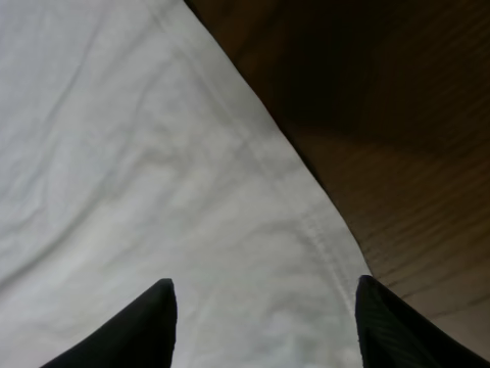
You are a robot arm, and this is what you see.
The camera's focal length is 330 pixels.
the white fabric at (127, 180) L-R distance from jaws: Left by 90 mm.
